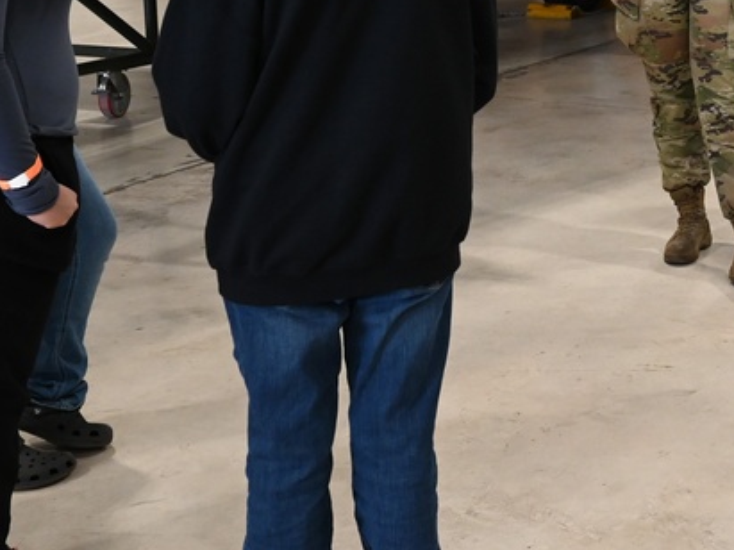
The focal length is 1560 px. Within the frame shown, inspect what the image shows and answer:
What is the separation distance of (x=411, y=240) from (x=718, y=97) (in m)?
2.74

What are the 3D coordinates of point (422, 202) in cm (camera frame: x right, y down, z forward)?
(9, -12, 250)

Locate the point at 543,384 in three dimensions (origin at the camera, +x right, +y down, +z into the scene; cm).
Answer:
(49, 31, 435)

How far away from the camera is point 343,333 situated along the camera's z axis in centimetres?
272

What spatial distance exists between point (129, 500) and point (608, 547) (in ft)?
3.75

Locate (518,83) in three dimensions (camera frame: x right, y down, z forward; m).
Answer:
(0.87, -1.10, 8.84)

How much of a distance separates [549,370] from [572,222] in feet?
5.25

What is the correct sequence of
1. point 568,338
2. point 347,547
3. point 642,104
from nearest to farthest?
point 347,547 → point 568,338 → point 642,104

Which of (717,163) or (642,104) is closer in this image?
(717,163)

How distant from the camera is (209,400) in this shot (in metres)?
4.35

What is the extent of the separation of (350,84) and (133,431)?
197cm

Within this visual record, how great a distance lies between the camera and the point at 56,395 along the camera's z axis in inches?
156

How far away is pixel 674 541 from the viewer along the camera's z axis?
11.2 feet

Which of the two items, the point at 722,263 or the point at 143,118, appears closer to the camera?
the point at 722,263

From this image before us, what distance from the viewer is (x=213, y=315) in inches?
200

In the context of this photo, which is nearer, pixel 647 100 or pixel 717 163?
pixel 717 163

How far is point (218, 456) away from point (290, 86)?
1750mm

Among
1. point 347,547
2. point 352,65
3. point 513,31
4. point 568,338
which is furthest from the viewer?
point 513,31

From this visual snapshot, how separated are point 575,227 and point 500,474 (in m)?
2.25

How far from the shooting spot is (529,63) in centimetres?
943

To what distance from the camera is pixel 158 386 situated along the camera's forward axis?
14.7 feet

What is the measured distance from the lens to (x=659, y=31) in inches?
199

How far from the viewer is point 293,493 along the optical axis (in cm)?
264
